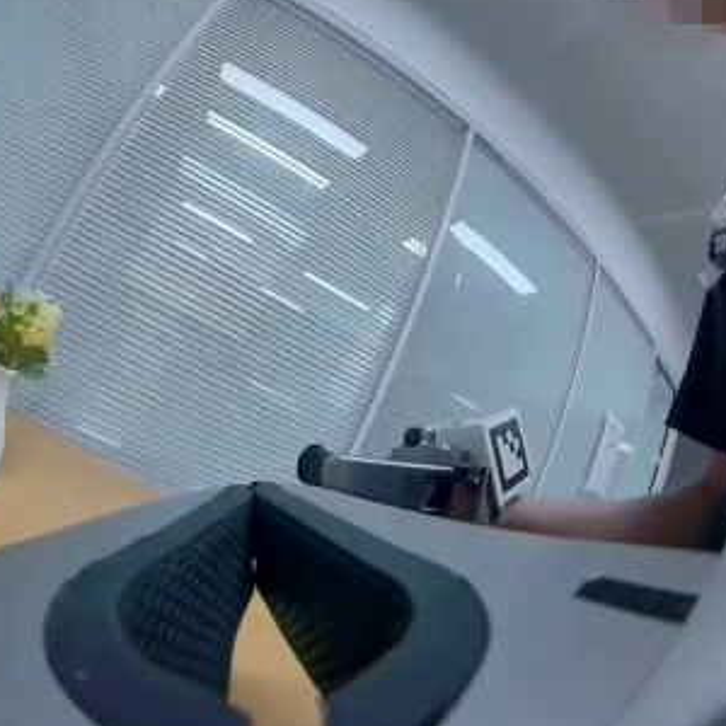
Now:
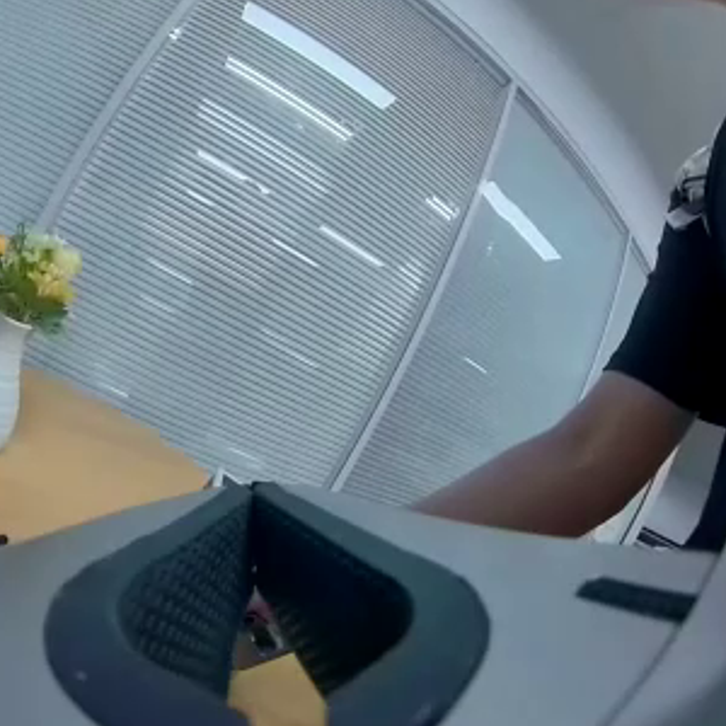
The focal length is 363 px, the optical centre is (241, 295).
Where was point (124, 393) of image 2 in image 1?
[109, 435]
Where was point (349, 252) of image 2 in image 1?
[323, 296]
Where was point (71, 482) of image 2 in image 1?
[54, 515]
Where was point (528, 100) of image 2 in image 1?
[487, 144]
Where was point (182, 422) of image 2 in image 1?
[165, 463]
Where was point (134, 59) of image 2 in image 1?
[118, 119]
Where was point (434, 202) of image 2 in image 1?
[410, 243]
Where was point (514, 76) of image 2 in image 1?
[471, 123]
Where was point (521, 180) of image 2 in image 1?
[490, 219]
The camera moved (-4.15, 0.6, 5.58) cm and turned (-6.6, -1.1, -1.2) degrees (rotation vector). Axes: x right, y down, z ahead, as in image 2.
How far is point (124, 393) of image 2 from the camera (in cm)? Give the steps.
Match in image 1: (109, 435)
Lens distortion: too large to triangulate
Depth by eye ≈ 93.1 cm
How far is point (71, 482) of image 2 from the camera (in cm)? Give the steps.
Match in image 1: (54, 515)
Lens distortion: too large to triangulate
Depth by eye ≈ 49.1 cm
